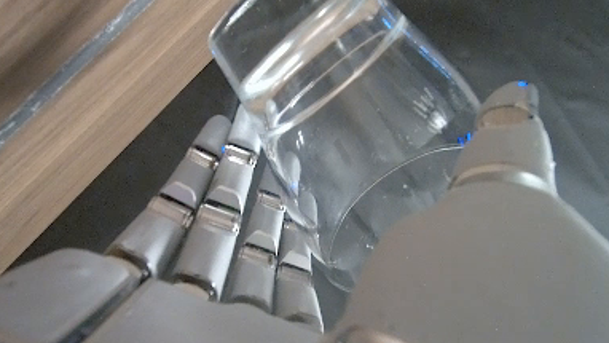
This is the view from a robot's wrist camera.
Q: Of the surface at 603,166 and the surface at 220,189, is the latter farther from the camera?
A: no
Q: Depth reading at the surface at 480,78 in centimetres? No need to be exact. Answer in a sentence.
A: It's about 61 cm away.
Q: How far off is the surface at 480,78 from the surface at 23,240 in centimetres? No need to be exact. Tell me briefly.
A: Just about 66 cm.
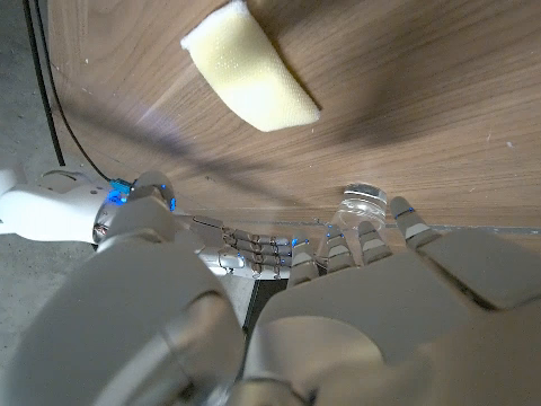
Q: Of the surface at 15,178 and the surface at 507,197, is the latter farther from the camera?
A: no
Q: Depth reading at the surface at 140,159 in centimetres? No need to be exact. Answer in a sentence.
A: It's about 59 cm away.
Q: How far off is the surface at 140,159 from the surface at 138,122 in centimetres? No need to be exact. Tell me briefly.
A: Just about 19 cm.
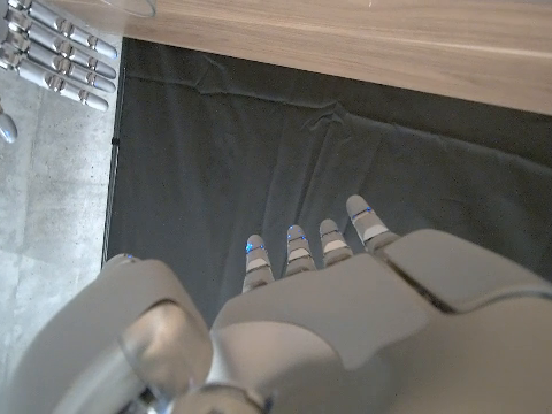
Q: Of the surface at 380,173 and the surface at 31,23, is the latter farther from the camera?
A: no
Q: Depth reading at the surface at 30,205 in centimetres? No need to be exact. Answer in a sentence.
A: It's about 78 cm away.
Q: How far off is the surface at 380,173 from the surface at 1,159 in centimetres? No need to be exact. Tell me briefly.
A: Just about 100 cm.
